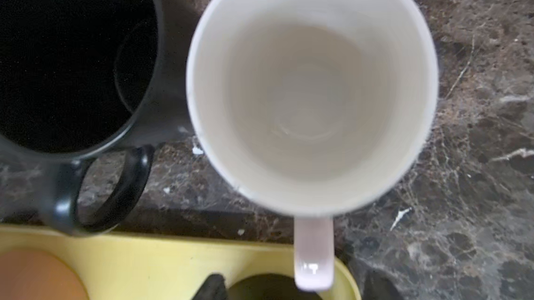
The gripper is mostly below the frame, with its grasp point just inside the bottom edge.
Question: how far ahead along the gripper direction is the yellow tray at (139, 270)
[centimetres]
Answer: 7.7

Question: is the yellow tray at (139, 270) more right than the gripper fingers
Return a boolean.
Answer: false

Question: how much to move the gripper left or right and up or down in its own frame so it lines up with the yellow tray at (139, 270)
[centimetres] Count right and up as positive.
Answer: (-10.0, -9.1)

